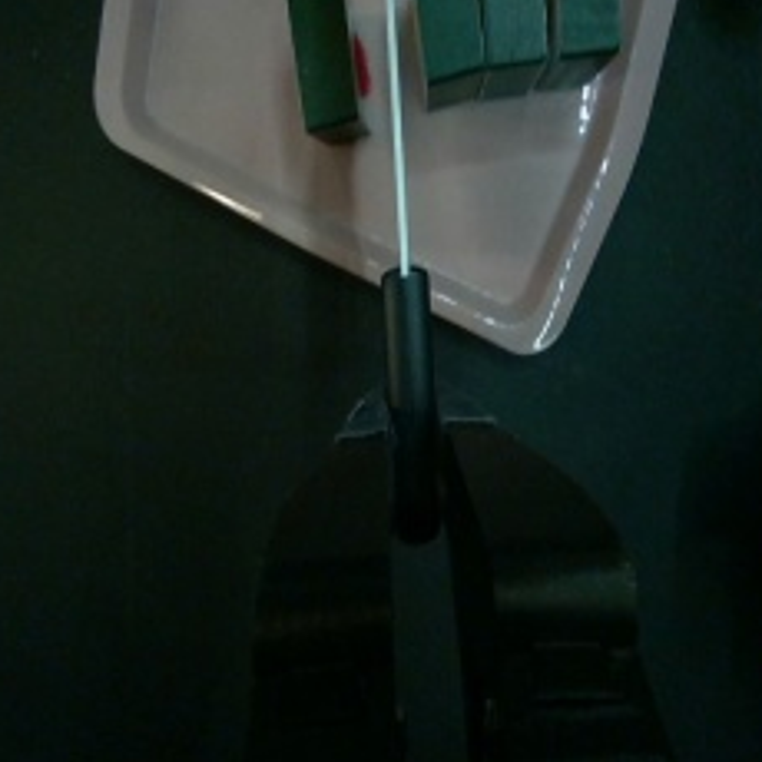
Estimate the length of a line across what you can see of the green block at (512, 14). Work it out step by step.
Physical size ≈ 2.0 cm
Edge pixels: (485, 14), (544, 14)
Size in pixels = 544 - 485 = 59 px
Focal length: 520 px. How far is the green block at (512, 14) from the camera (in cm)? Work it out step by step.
Depth = focal length × physical size / size in pixels = 520 × 2.0 / 59 = 17.6 cm
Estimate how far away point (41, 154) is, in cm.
22.6
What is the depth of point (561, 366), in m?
0.220
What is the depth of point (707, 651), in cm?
22.4
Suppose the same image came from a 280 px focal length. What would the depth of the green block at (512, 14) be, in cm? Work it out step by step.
Depth = focal length × physical size / size in pixels = 280 × 2.0 / 59 = 9.5 cm
